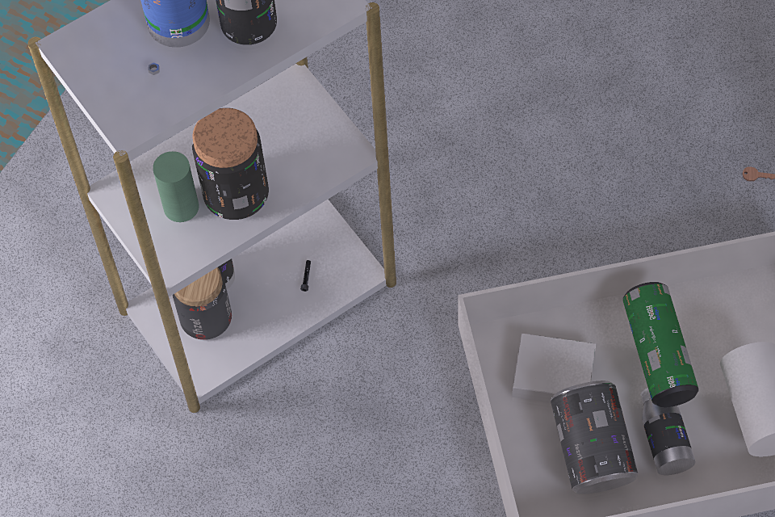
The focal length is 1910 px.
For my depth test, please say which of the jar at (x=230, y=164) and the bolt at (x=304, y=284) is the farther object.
the bolt
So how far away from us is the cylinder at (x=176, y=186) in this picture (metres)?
1.93 m
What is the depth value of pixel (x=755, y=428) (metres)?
2.06 m
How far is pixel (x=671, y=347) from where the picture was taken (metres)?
2.10 m
